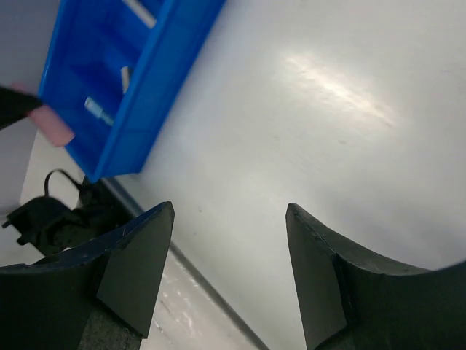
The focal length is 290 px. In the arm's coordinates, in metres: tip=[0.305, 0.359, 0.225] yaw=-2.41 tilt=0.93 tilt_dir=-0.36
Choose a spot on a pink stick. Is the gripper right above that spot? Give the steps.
Pink stick: at (54, 124)
Going straight down, the gripper lands at: (329, 177)
Error right in the image ≈ -0.271 m
Error up in the image ≈ 0.059 m
Image right, in the arm's axes = (cos(yaw), sin(yaw)) = (cos(-2.41), sin(-2.41)) = (-0.744, -0.668)
Image up, in the arm's axes = (-sin(yaw), cos(yaw)) = (0.668, -0.744)
Move = error right × image right + error up × image up = -0.271 × (-0.744, -0.668) + 0.059 × (0.668, -0.744) = (0.241, 0.137) m
Goal = tip + move = (0.305, 0.359) + (0.241, 0.137) = (0.546, 0.496) m
Distance to move = √(0.241² + 0.137²) = 0.277 m
Lined up (within 0.02 m)? 0.277 ≥ 0.02, so no
